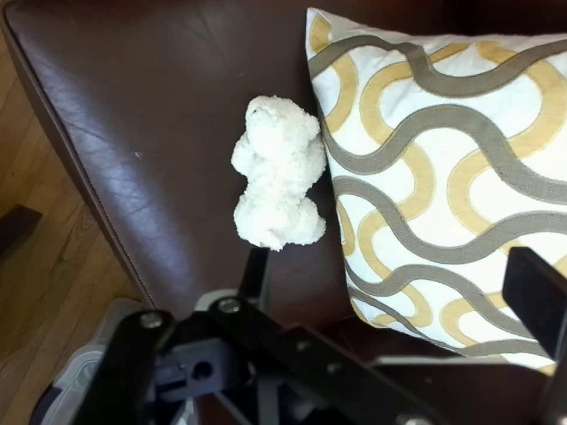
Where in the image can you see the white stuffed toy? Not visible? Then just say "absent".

(x=279, y=173)

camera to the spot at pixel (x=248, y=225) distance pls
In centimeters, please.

The spot at pixel (x=248, y=225) sits about 48.6 centimetres away.

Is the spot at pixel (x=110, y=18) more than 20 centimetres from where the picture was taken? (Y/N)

Y

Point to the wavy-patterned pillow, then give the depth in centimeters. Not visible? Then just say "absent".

(x=483, y=183), 38.2 centimetres

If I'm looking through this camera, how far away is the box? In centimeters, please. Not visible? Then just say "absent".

absent

